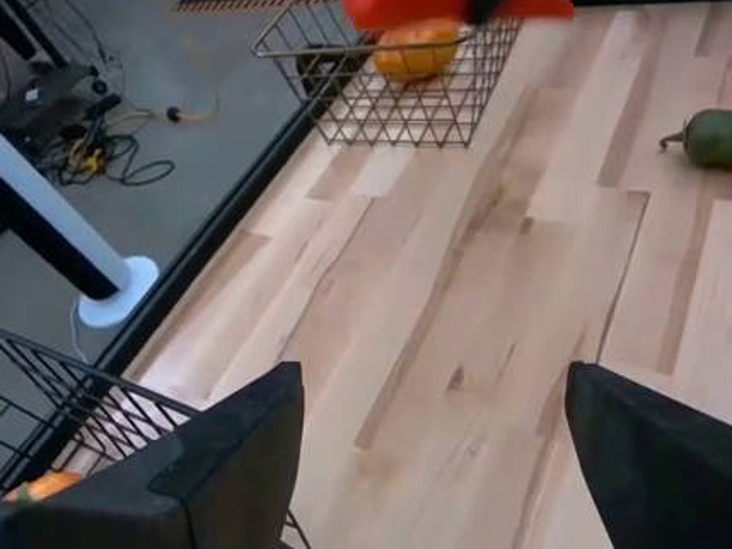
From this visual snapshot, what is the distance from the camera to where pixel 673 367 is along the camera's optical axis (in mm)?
331

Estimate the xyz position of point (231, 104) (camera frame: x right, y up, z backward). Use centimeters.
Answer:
(-60.3, 76.1, -252.1)

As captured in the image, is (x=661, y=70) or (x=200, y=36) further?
(x=200, y=36)

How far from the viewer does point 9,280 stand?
2.186m

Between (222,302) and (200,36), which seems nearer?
(222,302)

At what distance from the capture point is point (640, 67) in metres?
0.518

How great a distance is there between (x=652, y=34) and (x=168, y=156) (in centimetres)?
220.4

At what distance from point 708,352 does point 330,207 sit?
335mm

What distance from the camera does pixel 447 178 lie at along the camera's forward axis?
504mm

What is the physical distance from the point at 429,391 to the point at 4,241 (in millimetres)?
2564

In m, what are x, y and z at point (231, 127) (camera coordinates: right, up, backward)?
(-0.574, 0.630, -2.399)

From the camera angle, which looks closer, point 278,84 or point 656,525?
point 656,525

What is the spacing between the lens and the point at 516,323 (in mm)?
386

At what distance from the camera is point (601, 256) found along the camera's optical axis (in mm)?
398

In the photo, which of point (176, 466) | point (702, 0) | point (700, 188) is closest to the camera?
point (176, 466)

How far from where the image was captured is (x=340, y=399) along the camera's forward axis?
1.287 feet

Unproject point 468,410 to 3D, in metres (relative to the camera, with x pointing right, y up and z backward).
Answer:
(0.067, -0.089, -0.357)

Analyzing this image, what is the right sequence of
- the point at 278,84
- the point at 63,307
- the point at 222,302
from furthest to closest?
the point at 278,84, the point at 63,307, the point at 222,302

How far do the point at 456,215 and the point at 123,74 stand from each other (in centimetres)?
319.1

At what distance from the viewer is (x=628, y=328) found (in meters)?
0.356

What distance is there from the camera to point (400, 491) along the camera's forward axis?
1.105ft

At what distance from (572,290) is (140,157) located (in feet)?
8.038

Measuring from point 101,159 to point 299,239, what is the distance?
7.872ft
